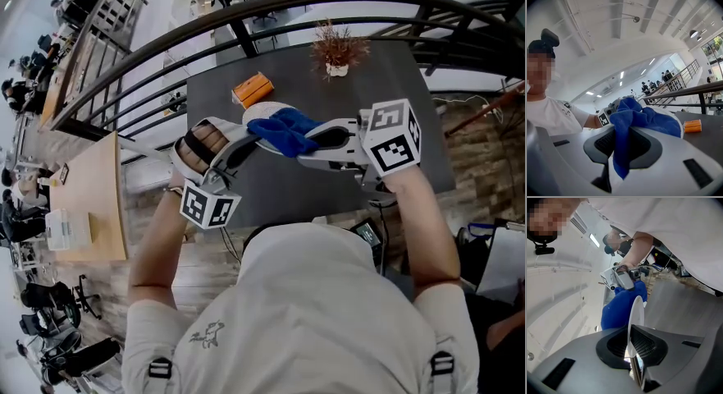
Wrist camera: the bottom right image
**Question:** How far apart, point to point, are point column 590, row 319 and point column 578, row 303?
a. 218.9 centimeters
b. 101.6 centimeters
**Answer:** a

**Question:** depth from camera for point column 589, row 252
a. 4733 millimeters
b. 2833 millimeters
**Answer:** b

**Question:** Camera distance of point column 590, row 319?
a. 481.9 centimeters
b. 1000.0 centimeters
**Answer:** a

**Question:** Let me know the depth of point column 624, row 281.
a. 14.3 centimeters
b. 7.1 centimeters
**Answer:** a

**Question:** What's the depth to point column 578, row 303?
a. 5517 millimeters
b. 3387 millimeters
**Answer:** b

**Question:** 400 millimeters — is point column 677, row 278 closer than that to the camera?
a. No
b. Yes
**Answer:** a

